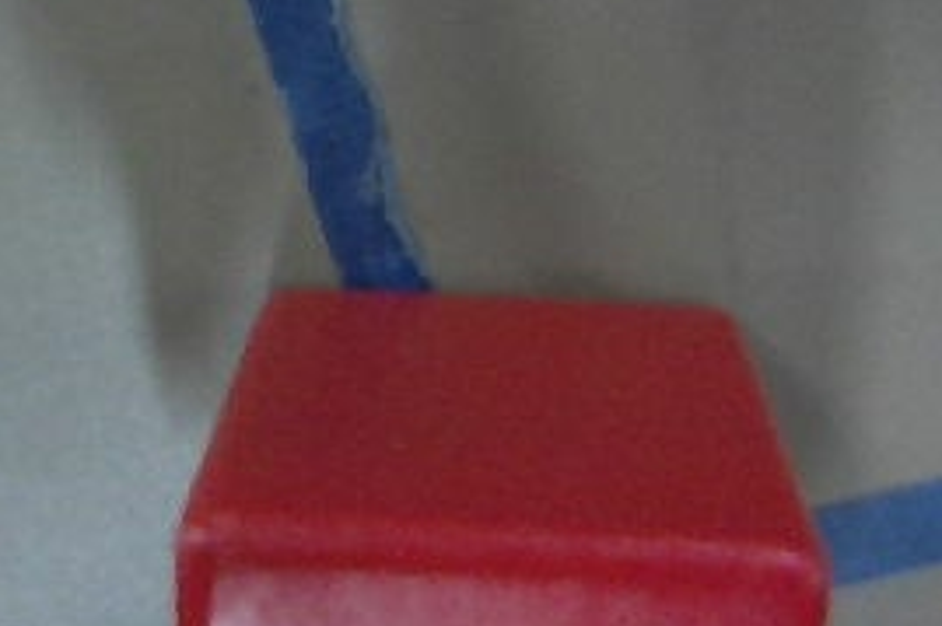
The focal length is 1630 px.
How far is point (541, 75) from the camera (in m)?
0.162
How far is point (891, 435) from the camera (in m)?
0.169
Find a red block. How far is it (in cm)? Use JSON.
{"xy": [506, 578], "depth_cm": 12.1}
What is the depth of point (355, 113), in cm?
16.4
